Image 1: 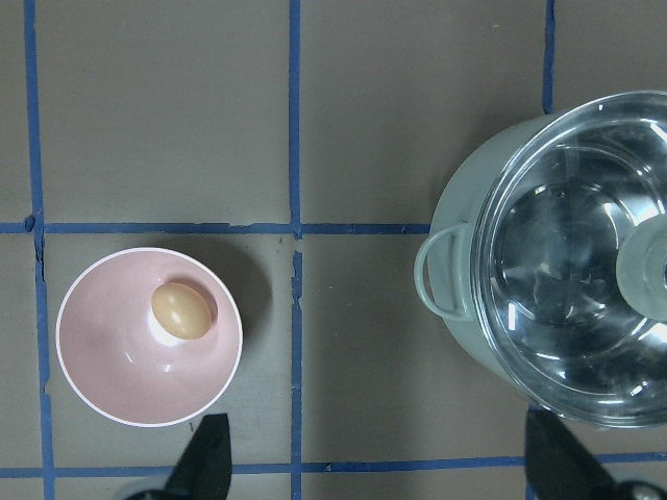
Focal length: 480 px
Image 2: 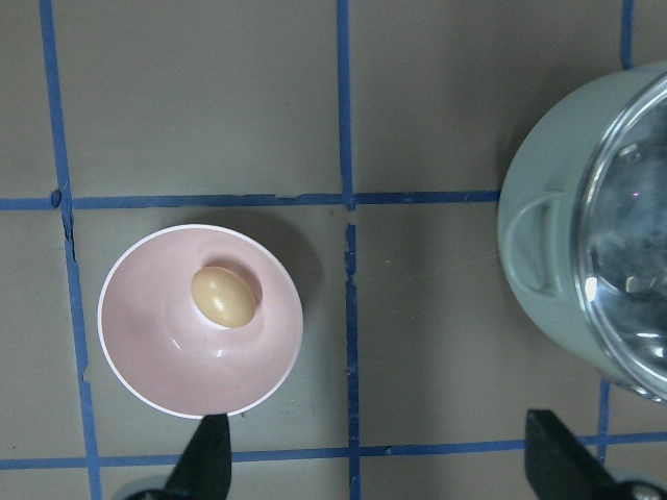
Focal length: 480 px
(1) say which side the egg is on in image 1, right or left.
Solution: Left.
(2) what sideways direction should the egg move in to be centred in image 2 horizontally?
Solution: Right.
